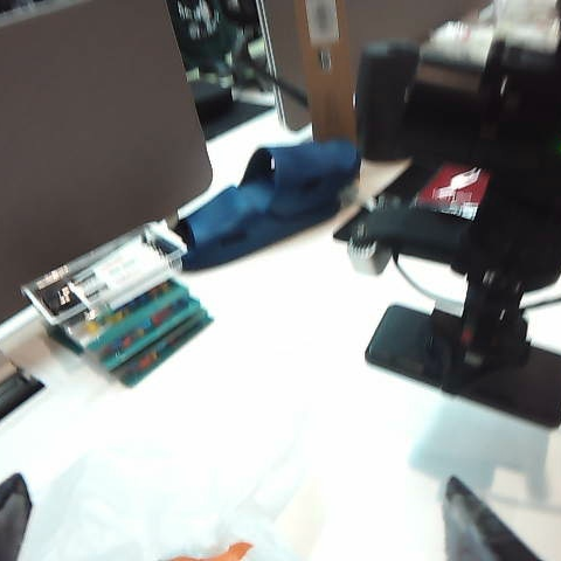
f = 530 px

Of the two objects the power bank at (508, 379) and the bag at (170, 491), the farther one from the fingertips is the bag.
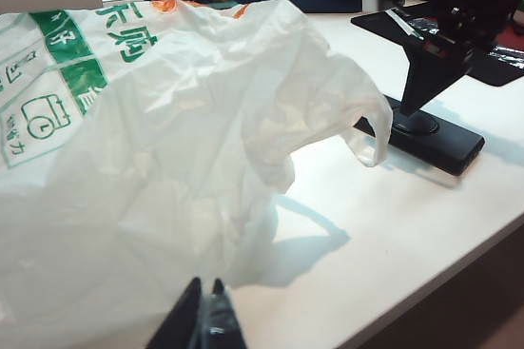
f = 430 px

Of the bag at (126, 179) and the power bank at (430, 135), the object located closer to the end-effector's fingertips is the bag.
